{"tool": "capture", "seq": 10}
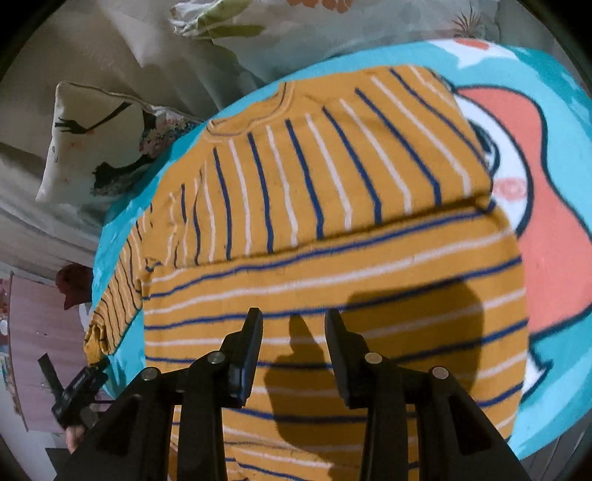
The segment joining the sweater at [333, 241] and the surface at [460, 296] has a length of 4 inches.
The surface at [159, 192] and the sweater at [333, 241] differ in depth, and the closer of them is the sweater at [333, 241].
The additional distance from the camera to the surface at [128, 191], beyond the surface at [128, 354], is 6 inches.
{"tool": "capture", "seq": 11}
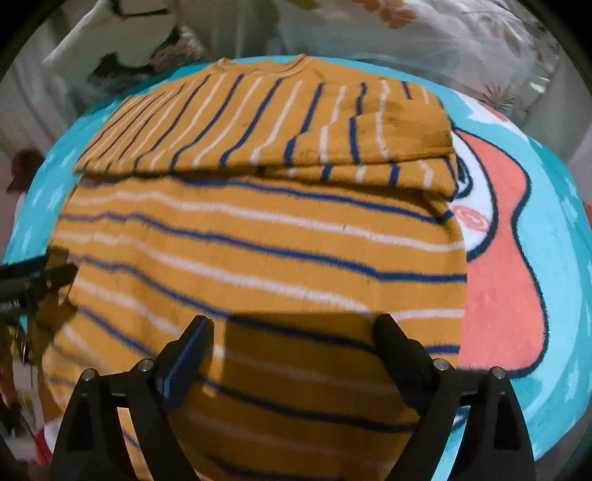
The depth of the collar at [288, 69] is 8 inches.
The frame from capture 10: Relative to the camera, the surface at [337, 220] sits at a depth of 6 inches.
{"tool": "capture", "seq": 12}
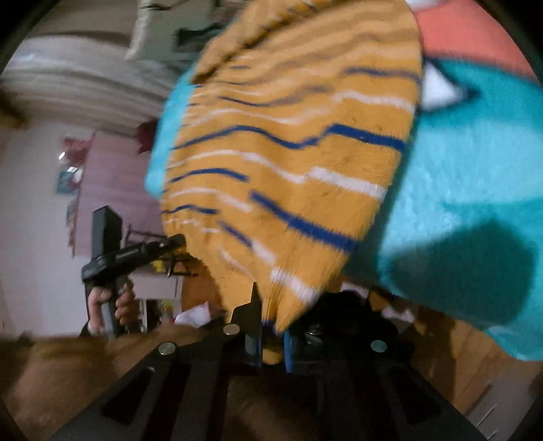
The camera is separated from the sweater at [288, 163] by 5 inches.
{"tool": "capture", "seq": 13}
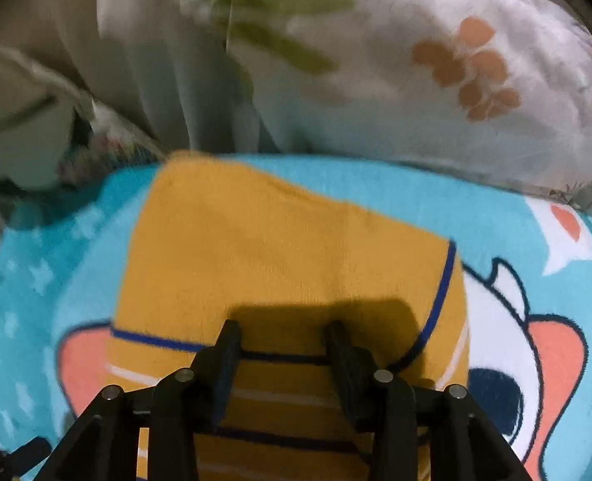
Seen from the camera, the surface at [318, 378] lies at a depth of 4 inches.
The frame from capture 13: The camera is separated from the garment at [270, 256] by 6 inches.
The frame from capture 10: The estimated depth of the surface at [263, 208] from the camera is 8 inches.
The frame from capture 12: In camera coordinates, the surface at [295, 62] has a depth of 5 inches.
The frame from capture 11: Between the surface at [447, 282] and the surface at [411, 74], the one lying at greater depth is the surface at [411, 74].
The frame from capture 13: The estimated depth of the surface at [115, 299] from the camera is 7 inches.
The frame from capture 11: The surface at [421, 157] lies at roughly 5 inches from the camera.
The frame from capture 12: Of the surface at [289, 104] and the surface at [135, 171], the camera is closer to the surface at [289, 104].
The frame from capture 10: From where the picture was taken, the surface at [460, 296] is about 5 inches away.
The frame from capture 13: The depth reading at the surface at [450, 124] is 6 inches.
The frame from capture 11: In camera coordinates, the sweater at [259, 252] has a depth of 5 inches.
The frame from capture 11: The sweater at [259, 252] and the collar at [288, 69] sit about 9 inches from each other.
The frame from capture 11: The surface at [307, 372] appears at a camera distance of 4 inches.
